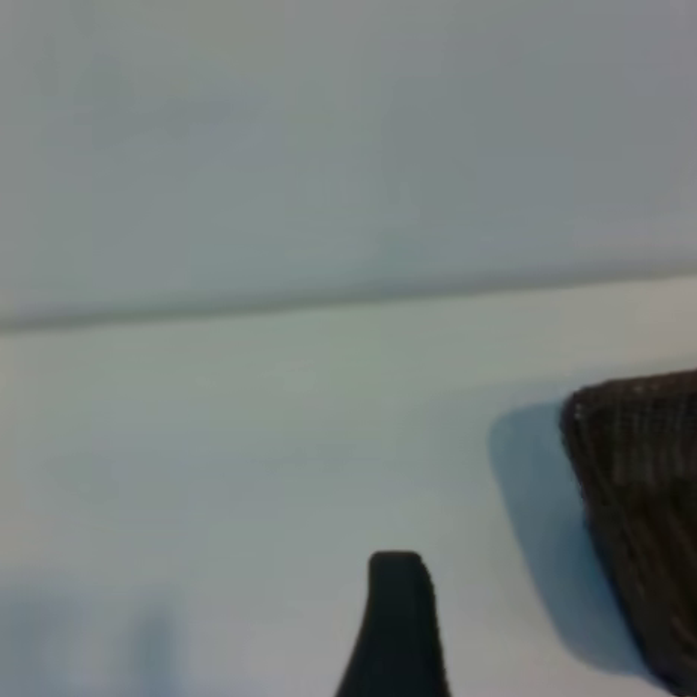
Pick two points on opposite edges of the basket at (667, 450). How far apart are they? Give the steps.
True size ≈ 18.1 cm
Edge pixels: (663, 375), (663, 681)
Size in the image = 681 − 375 = 306 px
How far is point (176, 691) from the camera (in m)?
0.448
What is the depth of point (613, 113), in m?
0.558
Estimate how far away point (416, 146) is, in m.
0.561
